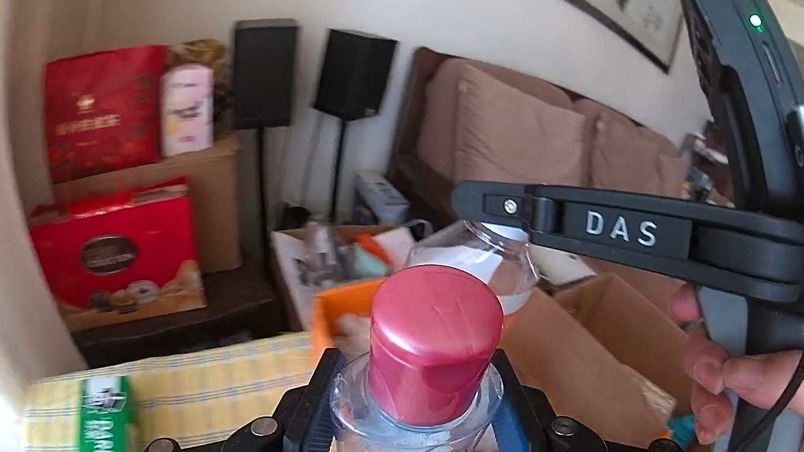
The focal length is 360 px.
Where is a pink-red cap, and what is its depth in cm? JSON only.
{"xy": [437, 322], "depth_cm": 6.6}
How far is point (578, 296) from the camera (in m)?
0.519
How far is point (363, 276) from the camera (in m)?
0.734
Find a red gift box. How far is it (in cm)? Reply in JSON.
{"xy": [117, 258], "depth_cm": 44.9}
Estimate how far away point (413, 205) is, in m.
0.993
